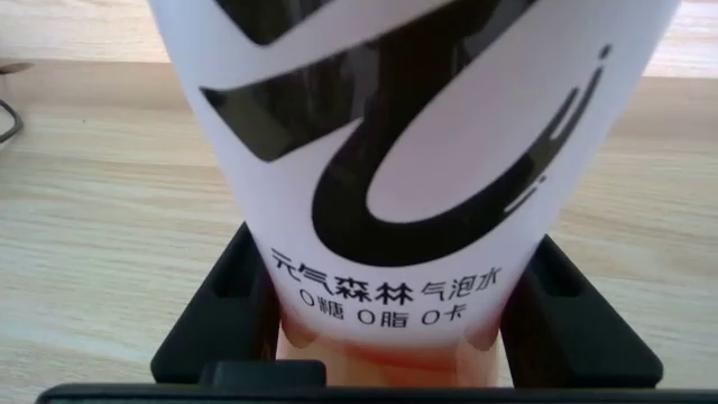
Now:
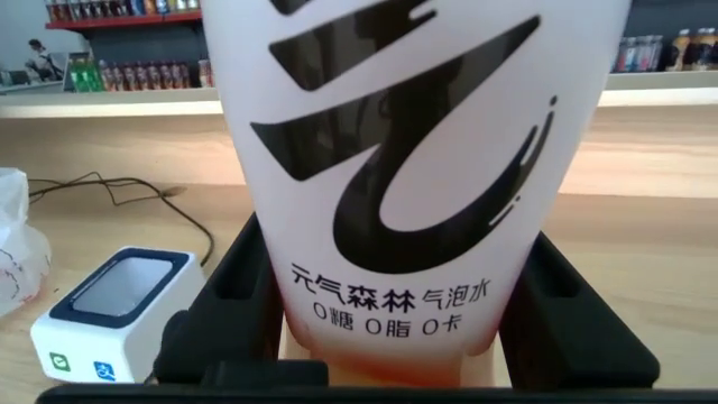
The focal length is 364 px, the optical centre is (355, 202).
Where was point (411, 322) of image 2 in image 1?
moved
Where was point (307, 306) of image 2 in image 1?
moved
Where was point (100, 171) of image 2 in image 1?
out of view
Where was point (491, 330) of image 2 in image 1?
on the gripper
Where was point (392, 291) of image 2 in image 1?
moved
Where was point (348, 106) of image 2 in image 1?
moved
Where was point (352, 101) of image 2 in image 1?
moved
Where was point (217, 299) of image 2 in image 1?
on the gripper
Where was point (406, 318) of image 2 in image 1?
moved
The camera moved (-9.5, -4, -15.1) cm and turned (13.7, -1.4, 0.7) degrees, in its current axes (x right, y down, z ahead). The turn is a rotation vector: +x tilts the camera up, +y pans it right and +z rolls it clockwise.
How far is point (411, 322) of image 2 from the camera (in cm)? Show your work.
Match in image 1: it moved, so can't triangulate
Depth ≈ 7.3 cm
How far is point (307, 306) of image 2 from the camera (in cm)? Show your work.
Match in image 1: it moved, so can't triangulate
Depth ≈ 7.8 cm
